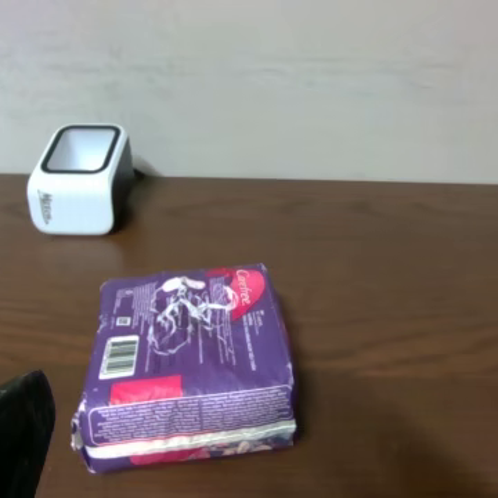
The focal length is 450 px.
- Moving leftward in the image from the purple packet at pixel [191, 363], is the gripper heading toward or away from the scanner?
= toward
- Does reaching the purple packet at pixel [191, 363] with the camera take a longer move than reaching the scanner?
= no
- The arm nudges the purple packet at pixel [191, 363] directly toward the scanner. In which image direction does the purple packet at pixel [191, 363] move, left or right?
= left
